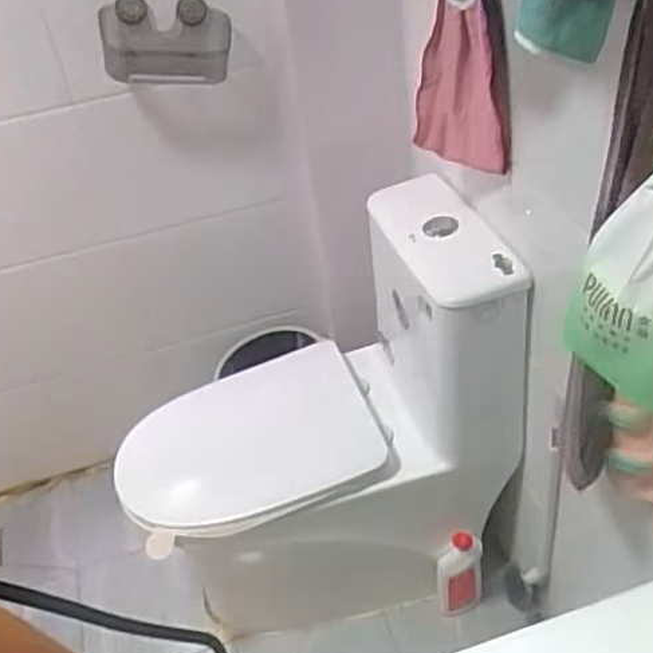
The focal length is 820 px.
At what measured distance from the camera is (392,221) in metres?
1.329

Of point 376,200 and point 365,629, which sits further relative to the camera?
point 365,629

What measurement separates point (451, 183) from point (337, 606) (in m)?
0.871

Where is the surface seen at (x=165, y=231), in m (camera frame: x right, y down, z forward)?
(-0.338, -0.200, 1.731)

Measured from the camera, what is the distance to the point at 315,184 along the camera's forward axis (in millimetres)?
1636

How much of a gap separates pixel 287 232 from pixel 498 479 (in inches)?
25.99

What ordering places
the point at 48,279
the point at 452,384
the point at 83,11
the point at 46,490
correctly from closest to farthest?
1. the point at 83,11
2. the point at 452,384
3. the point at 48,279
4. the point at 46,490

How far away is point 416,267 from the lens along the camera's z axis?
1273mm

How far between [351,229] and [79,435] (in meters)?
0.833

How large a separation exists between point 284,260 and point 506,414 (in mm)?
580

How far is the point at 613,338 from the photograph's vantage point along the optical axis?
2.280 ft

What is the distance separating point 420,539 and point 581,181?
696 millimetres

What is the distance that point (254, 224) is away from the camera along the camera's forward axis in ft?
5.589

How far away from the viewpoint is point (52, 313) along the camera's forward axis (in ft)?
5.887

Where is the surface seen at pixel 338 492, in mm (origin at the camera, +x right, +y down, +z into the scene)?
(20, 280, 1369)

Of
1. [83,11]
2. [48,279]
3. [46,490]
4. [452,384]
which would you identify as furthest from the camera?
[46,490]

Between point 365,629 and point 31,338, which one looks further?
point 31,338

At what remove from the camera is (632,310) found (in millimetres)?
665

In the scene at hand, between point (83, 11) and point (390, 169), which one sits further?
point (390, 169)

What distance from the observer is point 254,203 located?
1675 millimetres

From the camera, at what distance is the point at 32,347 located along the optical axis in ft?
6.023

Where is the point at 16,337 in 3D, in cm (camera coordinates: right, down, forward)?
(-68.2, 2.4, 182.0)

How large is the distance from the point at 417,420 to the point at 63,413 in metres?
0.863
